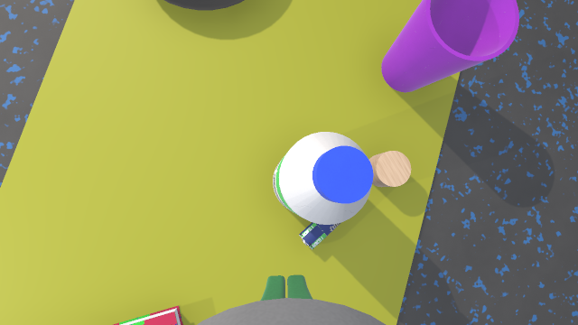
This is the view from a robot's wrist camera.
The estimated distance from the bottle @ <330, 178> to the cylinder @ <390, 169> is 0.142 m.
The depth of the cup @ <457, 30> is 0.284 m.
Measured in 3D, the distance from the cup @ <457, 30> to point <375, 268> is 0.225 m.
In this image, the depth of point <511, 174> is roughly 0.342 m.
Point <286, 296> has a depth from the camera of 0.307 m.
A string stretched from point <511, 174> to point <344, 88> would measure 0.194 m.
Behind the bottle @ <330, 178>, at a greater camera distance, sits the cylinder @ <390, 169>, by 0.125 m.
